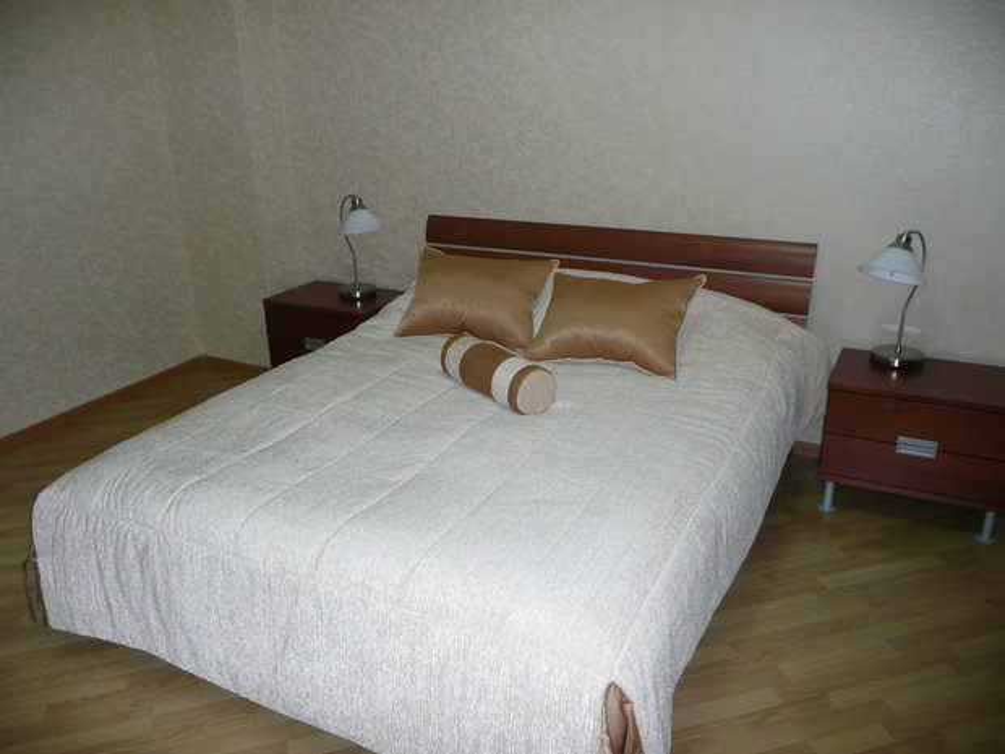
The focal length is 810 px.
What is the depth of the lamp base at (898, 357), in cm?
297.7
